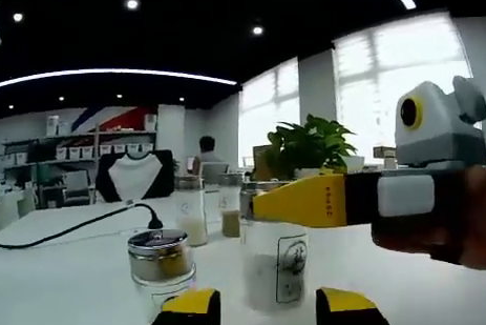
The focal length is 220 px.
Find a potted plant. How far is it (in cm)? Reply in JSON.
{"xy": [316, 145], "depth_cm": 86.8}
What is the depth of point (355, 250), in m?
0.33
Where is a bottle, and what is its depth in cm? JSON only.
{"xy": [190, 189], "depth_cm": 34.5}
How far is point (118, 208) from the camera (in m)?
0.71
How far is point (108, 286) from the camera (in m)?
0.20
